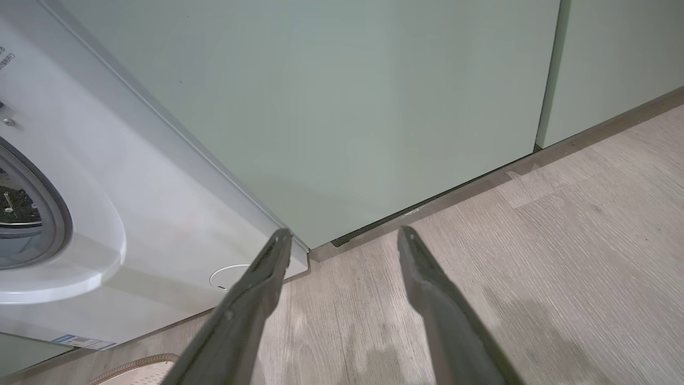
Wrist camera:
What is the distance between the camera and pixel column 187, row 100 (centimetres)? Round it.
The depth of pixel column 187, row 100 is 24 cm.
the depth at the washing machine seen at column 133, row 203 (centimetres)? Round it.
The distance from the camera to the washing machine seen at column 133, row 203 comes out to 31 cm.
How far off is pixel column 53, row 167 from whoever took this picture (centimetres)? Round it.
As far as I can tell, pixel column 53, row 167 is 27 cm from the camera.
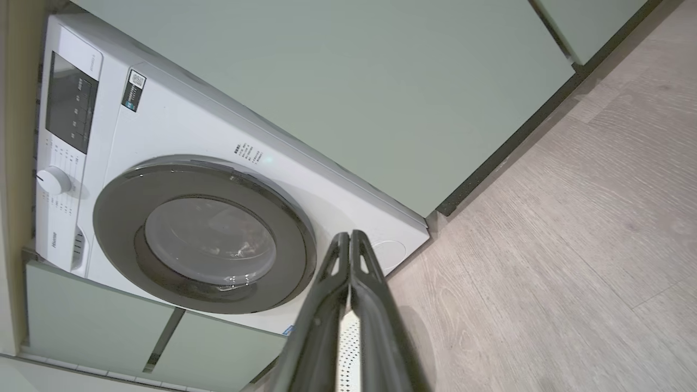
What is the distance between the camera and pixel column 171, row 363 (centimetres)? Round it.
The depth of pixel column 171, row 363 is 94 cm.
the depth at pixel column 507, row 307 (centimetres)? Round it.
The distance from the camera to pixel column 507, row 307 comes out to 48 cm.
How far off is the control panel seen at column 68, row 104 from whoever took this picture (centimetres)? Round it.
As far as I can tell, the control panel seen at column 68, row 104 is 44 cm from the camera.
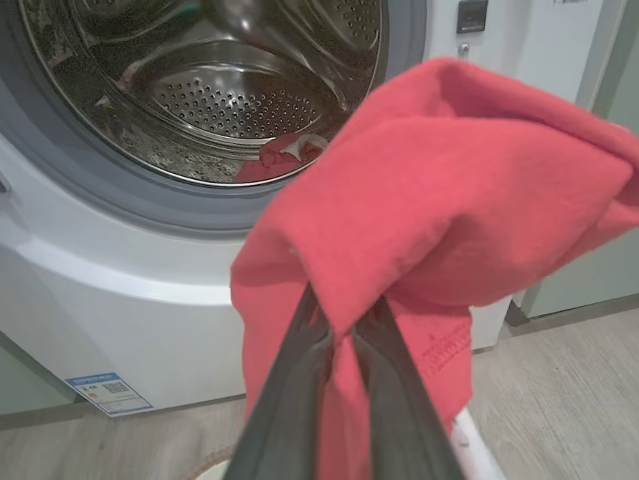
What is the distance between the camera and the red garment seen at column 445, row 203 (centimetres)? Round it.
The depth of the red garment seen at column 445, row 203 is 7 cm.
the depth at the grey gasket seen at column 180, row 209 (centimetres)? Round it.
The distance from the camera to the grey gasket seen at column 180, row 209 comes out to 35 cm.
How far off is pixel column 131, row 420 from whoever took this picture (centimetres)? Round it.
As far as I can tell, pixel column 131, row 420 is 59 cm from the camera.
